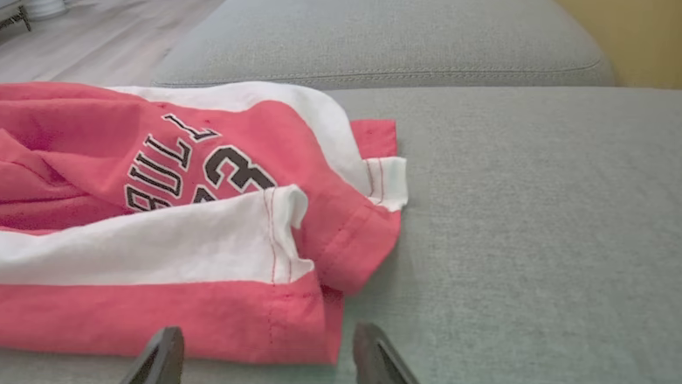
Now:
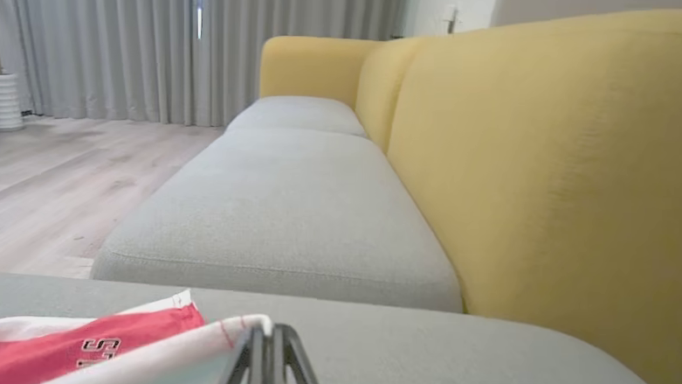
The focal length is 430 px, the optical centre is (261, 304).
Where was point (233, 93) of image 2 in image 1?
out of view
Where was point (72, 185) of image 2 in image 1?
[122, 61]
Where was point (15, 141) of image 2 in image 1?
[60, 26]
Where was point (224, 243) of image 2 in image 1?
[293, 50]
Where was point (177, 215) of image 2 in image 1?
[232, 29]
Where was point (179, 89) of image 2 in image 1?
out of view
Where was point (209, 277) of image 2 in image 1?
hidden
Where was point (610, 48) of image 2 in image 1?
out of view
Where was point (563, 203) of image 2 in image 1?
out of view
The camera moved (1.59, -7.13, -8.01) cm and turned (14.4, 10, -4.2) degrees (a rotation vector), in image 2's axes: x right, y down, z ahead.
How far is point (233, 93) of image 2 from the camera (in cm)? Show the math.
Same point in image 1: out of view, so can't triangulate
Depth ≈ 345.4 cm
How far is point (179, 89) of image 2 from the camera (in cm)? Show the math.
Same point in image 1: out of view, so can't triangulate
Depth ≈ 348.4 cm
